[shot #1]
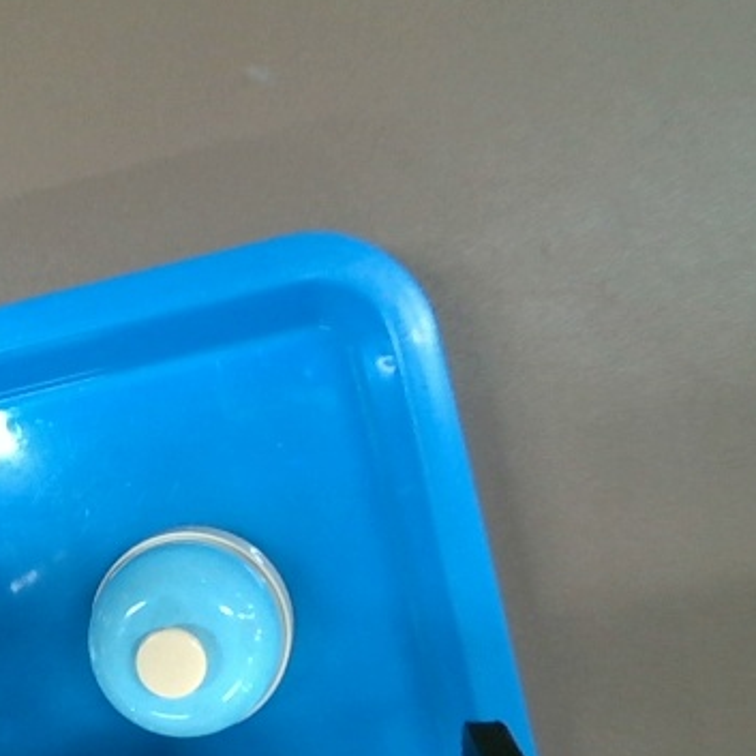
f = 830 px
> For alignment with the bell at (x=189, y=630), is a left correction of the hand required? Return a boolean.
true
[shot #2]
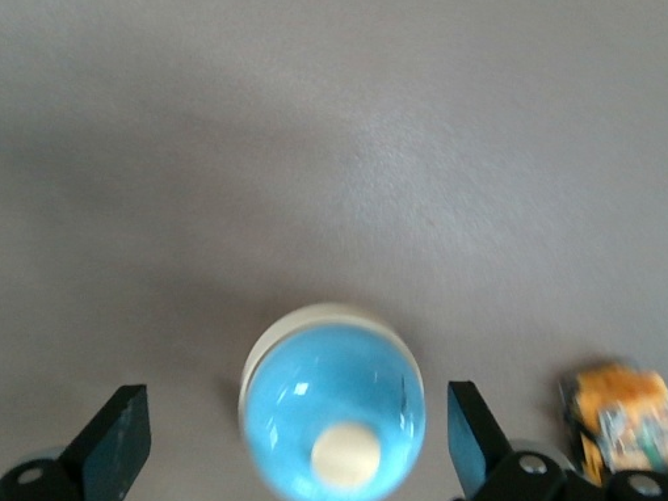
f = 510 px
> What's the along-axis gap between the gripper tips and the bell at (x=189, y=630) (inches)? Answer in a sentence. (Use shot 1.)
The bell at (x=189, y=630) is 2.7 inches ahead.
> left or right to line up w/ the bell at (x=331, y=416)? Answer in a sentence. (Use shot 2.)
I'm going with right.
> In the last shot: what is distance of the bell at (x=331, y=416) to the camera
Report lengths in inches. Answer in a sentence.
The bell at (x=331, y=416) sits about 5.7 inches away.
